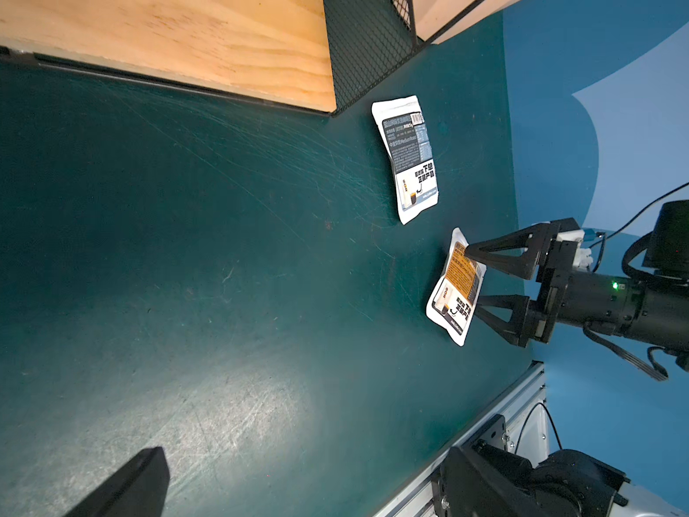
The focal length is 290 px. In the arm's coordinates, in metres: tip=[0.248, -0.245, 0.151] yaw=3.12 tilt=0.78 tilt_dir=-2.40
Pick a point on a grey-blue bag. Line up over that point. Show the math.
Grey-blue bag: at (406, 157)
Going straight down, the gripper lands at: (192, 363)
Error right in the picture ~ 0.224 m
Error up in the picture ~ 0.187 m
Picture right, in the arm's axes = (cos(yaw), sin(yaw)) = (cos(3.12), sin(3.12)) = (-1.000, 0.022)
Picture up, in the arm's axes = (-sin(yaw), cos(yaw)) = (-0.022, -1.000)
Move = error right * picture right + error up * picture up = 0.224 * (-1.000, 0.022) + 0.187 * (-0.022, -1.000) = (-0.228, -0.182) m
New position = tip + move = (0.248, -0.245) + (-0.228, -0.182) = (0.020, -0.427) m
Length of the move = sqrt((-0.228)**2 + (-0.182)**2) = 0.292 m
Lined up before the move (within 0.02 m)? 0.292 >= 0.02, so no
